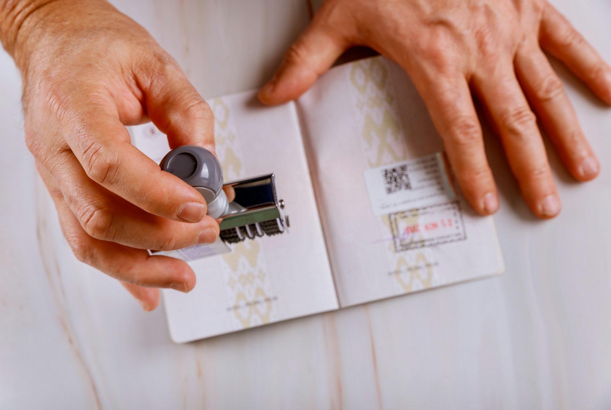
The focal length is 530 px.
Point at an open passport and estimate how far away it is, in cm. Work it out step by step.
Position in the image: (334, 206)
Opposite edges: (163, 291), (441, 157)
Apparent size = √((441 − 163)² + (291 − 157)²) = 309 px
Physical size ≈ 16.0 cm
Depth = focal length × physical size / apparent size = 530 × 16.0 / 309 = 27.4 cm
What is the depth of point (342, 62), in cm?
28.6
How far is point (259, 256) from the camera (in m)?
0.276
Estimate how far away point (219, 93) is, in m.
0.286
